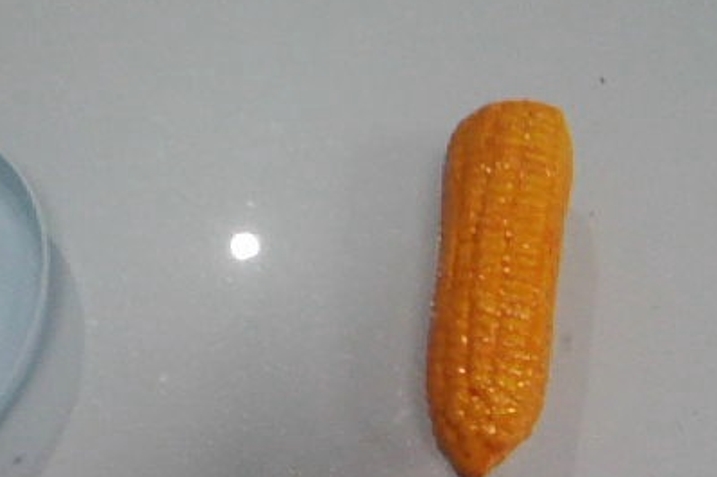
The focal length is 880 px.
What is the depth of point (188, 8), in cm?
40.5
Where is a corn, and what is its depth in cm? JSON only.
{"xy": [507, 184], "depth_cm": 29.1}
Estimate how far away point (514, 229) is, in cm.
28.4
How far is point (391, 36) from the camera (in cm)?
38.2
